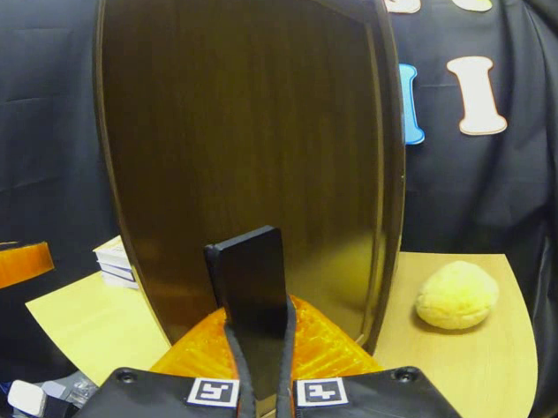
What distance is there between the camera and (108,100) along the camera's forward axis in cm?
9.8

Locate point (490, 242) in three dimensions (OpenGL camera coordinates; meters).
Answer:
(0.778, -0.161, -0.824)

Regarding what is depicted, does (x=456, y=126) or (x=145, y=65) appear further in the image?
(x=456, y=126)

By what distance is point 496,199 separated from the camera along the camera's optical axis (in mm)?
776

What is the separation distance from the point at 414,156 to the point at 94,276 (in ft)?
3.945

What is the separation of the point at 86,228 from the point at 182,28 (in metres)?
1.305

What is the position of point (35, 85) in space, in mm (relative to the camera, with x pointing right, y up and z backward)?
(-1050, 567, -757)

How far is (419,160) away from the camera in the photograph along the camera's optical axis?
880mm

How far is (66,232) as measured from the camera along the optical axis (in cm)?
100.5

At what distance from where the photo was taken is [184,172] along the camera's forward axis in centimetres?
13.8

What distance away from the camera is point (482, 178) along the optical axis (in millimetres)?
786

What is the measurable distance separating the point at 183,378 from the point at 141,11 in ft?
0.578

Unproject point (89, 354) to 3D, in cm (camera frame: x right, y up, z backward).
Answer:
(-39.1, -36.7, -42.4)

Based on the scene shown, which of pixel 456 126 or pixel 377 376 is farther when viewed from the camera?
pixel 456 126

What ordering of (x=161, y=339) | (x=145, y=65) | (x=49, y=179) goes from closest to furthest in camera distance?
1. (x=145, y=65)
2. (x=161, y=339)
3. (x=49, y=179)

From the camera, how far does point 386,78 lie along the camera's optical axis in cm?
26.0

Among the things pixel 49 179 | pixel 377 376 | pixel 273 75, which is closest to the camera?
pixel 377 376

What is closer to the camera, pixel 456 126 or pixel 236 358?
pixel 236 358

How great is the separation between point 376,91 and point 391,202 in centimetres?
14.4

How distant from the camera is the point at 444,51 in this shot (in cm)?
70.4

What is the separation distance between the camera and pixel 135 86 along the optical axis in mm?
107

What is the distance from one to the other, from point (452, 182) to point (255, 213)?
914 mm

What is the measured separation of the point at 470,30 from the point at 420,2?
21.7cm
